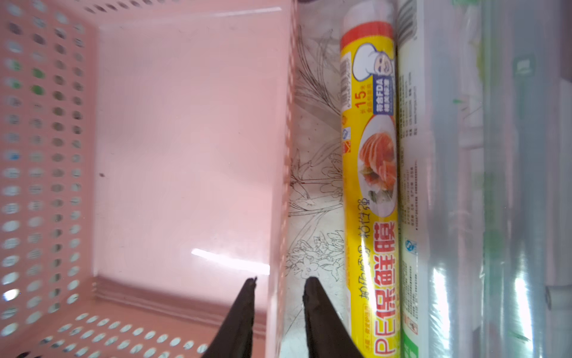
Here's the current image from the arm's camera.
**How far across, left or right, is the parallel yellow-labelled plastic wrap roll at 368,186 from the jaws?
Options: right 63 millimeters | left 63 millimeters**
right 63 millimeters

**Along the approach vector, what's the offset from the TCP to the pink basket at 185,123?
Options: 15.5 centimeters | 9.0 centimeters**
15.5 centimeters

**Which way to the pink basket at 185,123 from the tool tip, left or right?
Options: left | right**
left

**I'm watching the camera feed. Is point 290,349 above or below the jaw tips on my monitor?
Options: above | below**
below

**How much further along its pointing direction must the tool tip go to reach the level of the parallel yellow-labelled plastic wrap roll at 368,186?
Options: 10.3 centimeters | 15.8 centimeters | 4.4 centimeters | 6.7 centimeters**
6.7 centimeters

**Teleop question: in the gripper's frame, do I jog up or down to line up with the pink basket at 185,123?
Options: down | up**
up

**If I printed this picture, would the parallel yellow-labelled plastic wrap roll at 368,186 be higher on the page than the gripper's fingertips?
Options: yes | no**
yes

